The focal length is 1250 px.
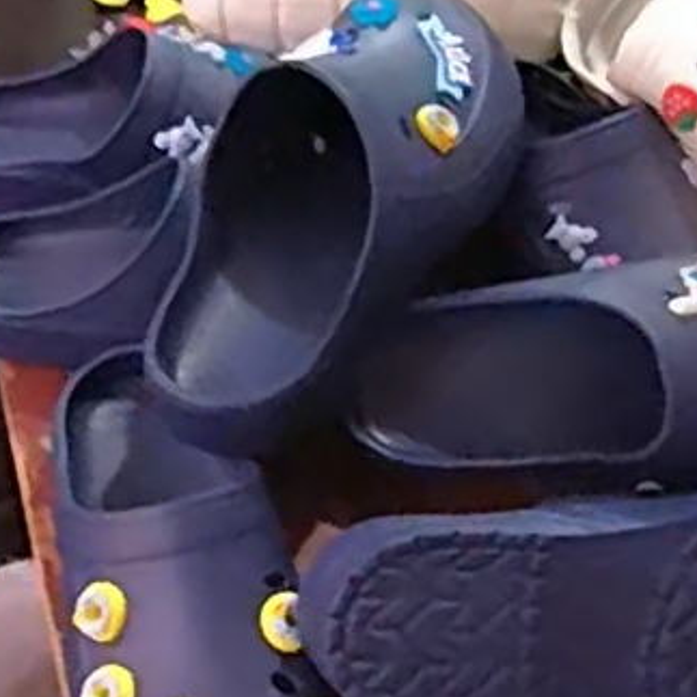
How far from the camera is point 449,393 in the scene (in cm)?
62.1

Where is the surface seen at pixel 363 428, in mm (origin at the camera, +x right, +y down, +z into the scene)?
(8, 41, 633)

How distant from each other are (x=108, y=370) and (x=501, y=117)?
24.6cm

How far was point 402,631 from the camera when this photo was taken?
485mm

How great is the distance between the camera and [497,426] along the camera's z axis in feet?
2.000

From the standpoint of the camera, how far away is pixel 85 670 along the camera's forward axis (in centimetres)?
52.2

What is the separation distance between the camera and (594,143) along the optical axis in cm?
67.8

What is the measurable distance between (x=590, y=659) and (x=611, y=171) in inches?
11.16

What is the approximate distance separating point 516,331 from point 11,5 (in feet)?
1.775

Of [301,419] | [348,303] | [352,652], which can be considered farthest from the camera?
[301,419]

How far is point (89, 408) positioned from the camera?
64.4 cm

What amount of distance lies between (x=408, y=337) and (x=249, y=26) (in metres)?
0.277

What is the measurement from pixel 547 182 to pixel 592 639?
0.271m

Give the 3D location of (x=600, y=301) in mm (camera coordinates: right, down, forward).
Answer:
(121, -23, 595)

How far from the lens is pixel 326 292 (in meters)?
0.572

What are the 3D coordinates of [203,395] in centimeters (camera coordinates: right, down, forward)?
(-6.6, 2.2, 57.5)

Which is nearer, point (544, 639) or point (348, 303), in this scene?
point (544, 639)

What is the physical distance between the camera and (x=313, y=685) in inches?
20.38

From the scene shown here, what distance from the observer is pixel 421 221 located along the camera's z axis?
59.8cm

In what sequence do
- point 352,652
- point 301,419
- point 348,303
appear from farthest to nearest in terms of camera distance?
point 301,419 > point 348,303 > point 352,652

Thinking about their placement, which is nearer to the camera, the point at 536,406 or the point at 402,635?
the point at 402,635

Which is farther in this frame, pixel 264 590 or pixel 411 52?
pixel 411 52

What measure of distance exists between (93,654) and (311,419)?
0.170m
